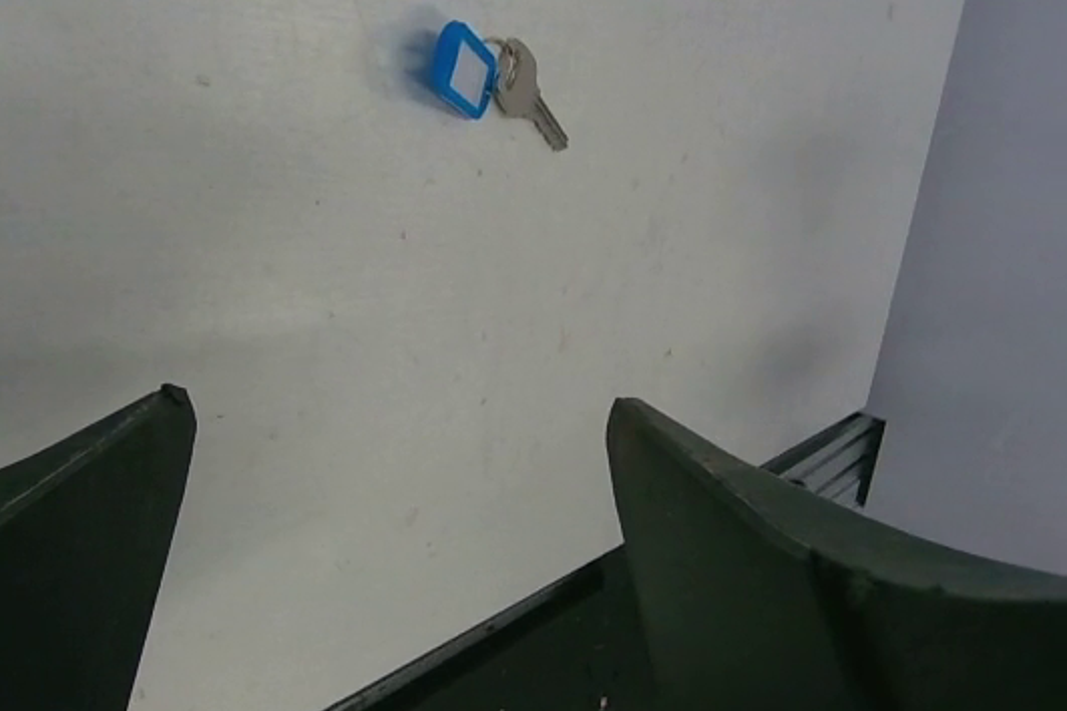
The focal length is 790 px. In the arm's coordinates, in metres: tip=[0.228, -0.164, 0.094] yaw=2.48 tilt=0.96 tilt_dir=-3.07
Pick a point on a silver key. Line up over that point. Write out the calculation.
Silver key: at (517, 95)
Going straight down, the gripper lands at: (174, 318)
Gap right in the picture ≈ 0.133 m
Gap up in the picture ≈ 0.054 m
Picture right, in the arm's axes = (cos(yaw), sin(yaw)) = (cos(2.48), sin(2.48)) = (-0.789, 0.614)
Picture up, in the arm's axes = (-sin(yaw), cos(yaw)) = (-0.614, -0.789)
Move = gap right × picture right + gap up × picture up = 0.133 × (-0.789, 0.614) + 0.054 × (-0.614, -0.789) = (-0.138, 0.039) m
Target = tip + move = (0.228, -0.164) + (-0.138, 0.039) = (0.090, -0.125) m
Distance to move = √((-0.138)² + 0.039²) = 0.143 m
Lined up before the move (within 0.02 m)? 0.143 ≥ 0.02, so no
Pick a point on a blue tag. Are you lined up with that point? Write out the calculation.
Blue tag: at (463, 71)
Going straight down, the gripper lands at: (174, 318)
Gap right in the picture ≈ 0.095 m
Gap up in the picture ≈ 0.062 m
Picture right, in the arm's axes = (cos(yaw), sin(yaw)) = (cos(2.48), sin(2.48)) = (-0.789, 0.614)
Picture up, in the arm's axes = (-sin(yaw), cos(yaw)) = (-0.614, -0.789)
Move = gap right × picture right + gap up × picture up = 0.095 × (-0.789, 0.614) + 0.062 × (-0.614, -0.789) = (-0.113, 0.009) m
Target = tip + move = (0.228, -0.164) + (-0.113, 0.009) = (0.115, -0.155) m
Distance to move = √((-0.113)² + 0.009²) = 0.113 m
Lined up (within 0.02 m)? 0.113 ≥ 0.02, so no
